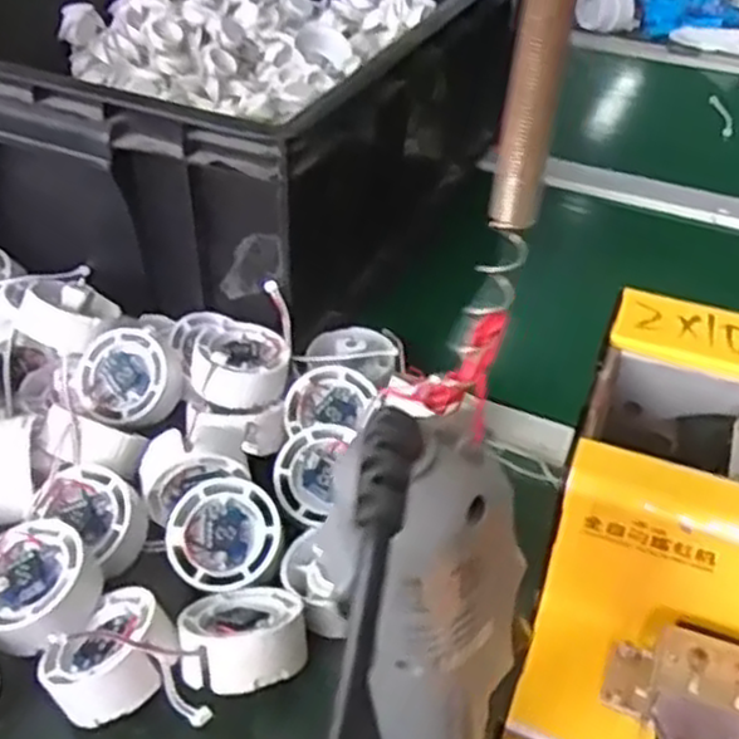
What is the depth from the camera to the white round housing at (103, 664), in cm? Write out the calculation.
Edge pixels: (59, 708), (165, 612)
Physical size across the line of sight ≈ 6.1 cm
Size in pixels = √((165 − 59)² + (708 − 612)²) = 143 px
Focal length ≈ 890 px
Distance = focal length × physical size / size in pixels = 890 × 6.1 / 143 = 38.0 cm
